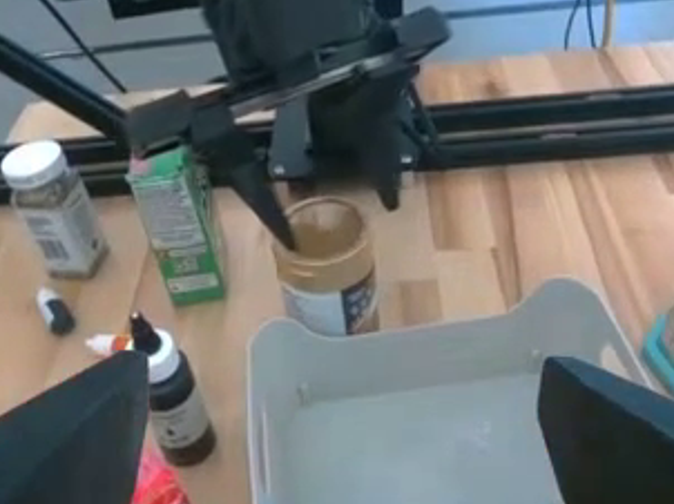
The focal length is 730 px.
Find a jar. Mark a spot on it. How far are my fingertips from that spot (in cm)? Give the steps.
Where the fingertips would meet: pixel (359, 379), depth: about 10.9 cm
Jar: pixel (329, 268), depth: about 40.6 cm
Ahead = object depth - fingertip depth = 40.6 - 10.9 = 29.7 cm
Right of the fingertips: about 1.2 cm
Down from the fingertips: about -1.2 cm
Distance = sqrt(ahead^2 + right^2 + down^2) = sqrt(29.7^2 + 1.2^2 + (-1.2)^2) = 29.7 cm
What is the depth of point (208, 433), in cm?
44.0
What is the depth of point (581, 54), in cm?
71.8
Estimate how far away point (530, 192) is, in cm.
58.6
